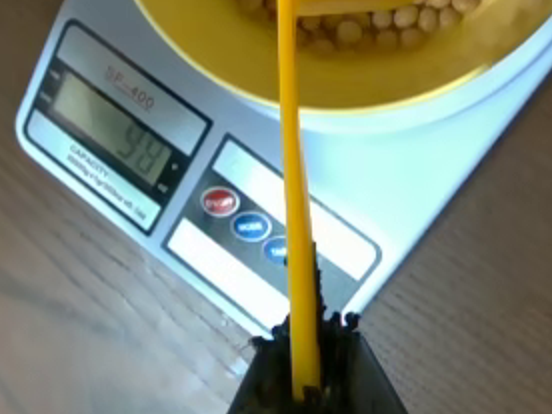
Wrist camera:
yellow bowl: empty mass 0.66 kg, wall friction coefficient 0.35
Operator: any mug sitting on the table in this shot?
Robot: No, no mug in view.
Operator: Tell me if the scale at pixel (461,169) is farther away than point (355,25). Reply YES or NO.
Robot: YES
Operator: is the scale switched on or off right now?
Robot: Switched on
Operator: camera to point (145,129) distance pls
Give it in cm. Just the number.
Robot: 23.7
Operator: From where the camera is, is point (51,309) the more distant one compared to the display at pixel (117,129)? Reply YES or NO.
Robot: YES
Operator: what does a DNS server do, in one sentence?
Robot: It translates domain names into the IP addresses computers use to reach each other.
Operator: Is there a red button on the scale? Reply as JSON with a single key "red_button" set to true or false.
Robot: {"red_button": true}
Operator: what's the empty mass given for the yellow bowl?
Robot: The yellow bowl's empty mass is given as 0.66 kg.
